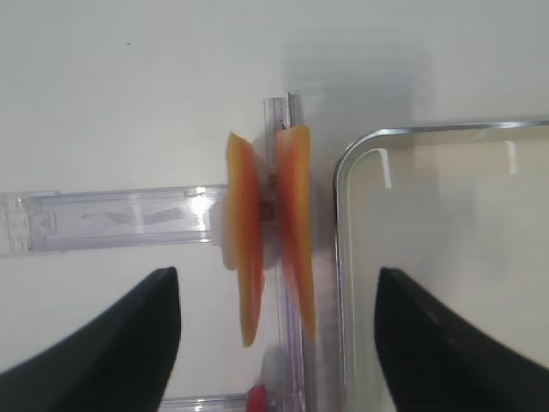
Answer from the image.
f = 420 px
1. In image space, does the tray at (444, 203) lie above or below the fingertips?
above
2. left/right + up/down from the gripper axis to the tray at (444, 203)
103 millimeters right; 33 millimeters down
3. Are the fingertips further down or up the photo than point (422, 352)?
up
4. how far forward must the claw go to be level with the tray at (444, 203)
131 millimeters
